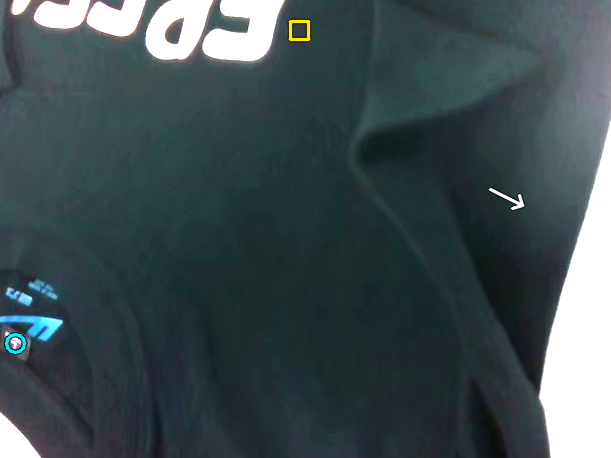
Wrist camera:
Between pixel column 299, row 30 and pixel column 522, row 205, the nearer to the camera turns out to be pixel column 522, row 205.
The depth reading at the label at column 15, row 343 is 29.4 cm.
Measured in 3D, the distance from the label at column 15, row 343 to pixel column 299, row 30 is 20.0 cm.
